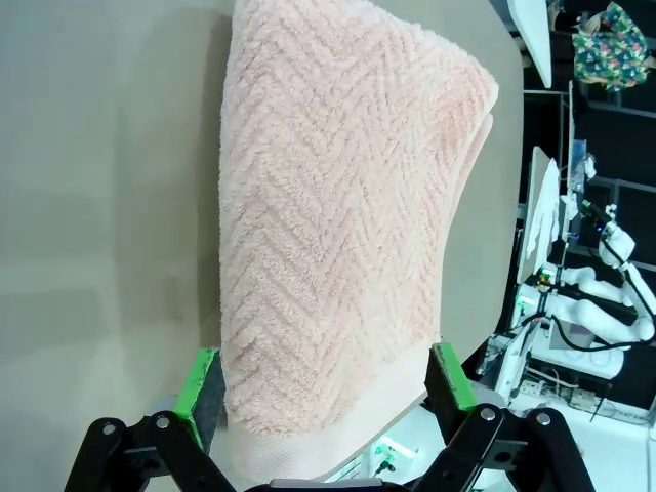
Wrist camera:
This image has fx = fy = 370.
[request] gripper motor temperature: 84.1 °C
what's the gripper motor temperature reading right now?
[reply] 84.1 °C
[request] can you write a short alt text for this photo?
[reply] a robot gripper reaches toward a folded pale pink towel on a table, with white robot arms in the background.
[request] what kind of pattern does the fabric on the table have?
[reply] it has a raised zigzag, herringbone-like pattern in a fluffy texture.
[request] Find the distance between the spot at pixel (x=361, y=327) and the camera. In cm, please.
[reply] 19.2 cm
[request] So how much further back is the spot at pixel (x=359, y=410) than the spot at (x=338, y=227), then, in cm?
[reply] 3.8 cm
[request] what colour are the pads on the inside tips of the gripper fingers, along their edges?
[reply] bright green
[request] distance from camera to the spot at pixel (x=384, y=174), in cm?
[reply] 18.9 cm
